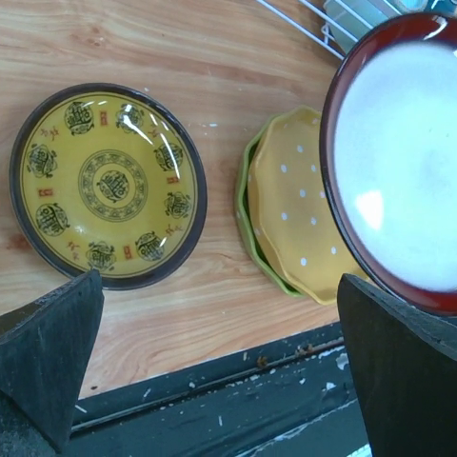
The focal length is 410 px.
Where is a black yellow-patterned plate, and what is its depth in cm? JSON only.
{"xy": [108, 175], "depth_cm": 30.8}
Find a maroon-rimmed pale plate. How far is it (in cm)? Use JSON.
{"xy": [422, 28], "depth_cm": 27.3}
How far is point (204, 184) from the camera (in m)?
0.346
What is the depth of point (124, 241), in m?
0.312
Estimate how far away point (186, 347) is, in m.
0.345
